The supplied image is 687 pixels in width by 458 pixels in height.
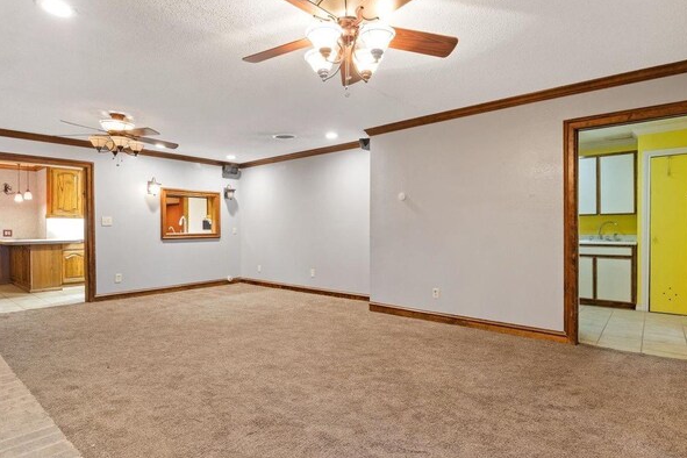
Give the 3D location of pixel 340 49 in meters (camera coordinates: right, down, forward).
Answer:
(-0.02, -1.01, 2.10)

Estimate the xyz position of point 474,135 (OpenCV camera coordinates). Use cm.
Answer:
(150, -107, 425)

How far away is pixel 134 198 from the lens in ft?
20.9

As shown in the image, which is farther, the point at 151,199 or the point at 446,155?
the point at 151,199

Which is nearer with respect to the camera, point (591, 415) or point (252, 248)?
point (591, 415)

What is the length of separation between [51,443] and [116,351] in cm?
158

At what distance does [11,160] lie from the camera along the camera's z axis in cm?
540

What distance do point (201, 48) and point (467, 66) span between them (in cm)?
212

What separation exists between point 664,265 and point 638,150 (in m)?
1.63

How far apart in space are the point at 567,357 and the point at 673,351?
1089 millimetres

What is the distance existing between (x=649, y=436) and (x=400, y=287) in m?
3.04

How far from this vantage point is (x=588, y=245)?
5564 mm

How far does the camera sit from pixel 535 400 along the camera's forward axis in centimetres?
247

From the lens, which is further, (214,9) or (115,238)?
(115,238)

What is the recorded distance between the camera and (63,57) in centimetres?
292

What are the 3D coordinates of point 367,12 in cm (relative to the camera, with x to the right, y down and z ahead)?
(12, -106, 181)

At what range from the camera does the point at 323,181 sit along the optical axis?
643cm

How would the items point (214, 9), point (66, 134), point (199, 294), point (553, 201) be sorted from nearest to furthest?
point (214, 9) < point (553, 201) < point (66, 134) < point (199, 294)

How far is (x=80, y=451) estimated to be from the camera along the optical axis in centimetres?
199

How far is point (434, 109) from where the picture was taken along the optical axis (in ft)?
14.2

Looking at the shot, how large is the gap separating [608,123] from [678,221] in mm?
2597

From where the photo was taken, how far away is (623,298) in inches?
209

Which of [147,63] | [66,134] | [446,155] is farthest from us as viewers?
[66,134]
